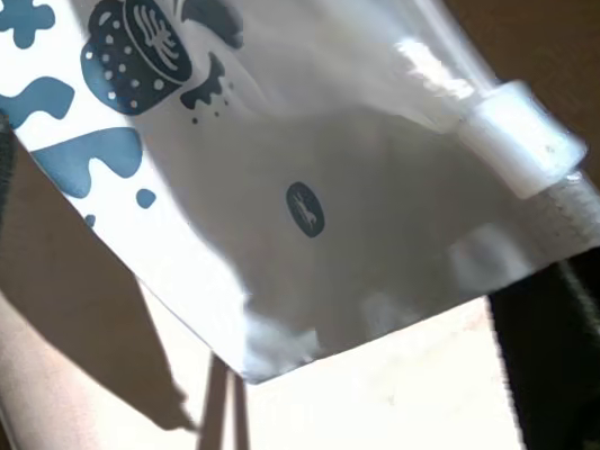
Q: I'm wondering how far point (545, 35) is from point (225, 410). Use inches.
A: 9.5
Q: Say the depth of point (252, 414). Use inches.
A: 10.0
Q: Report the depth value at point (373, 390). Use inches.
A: 10.7
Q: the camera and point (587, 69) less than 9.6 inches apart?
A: Nope.
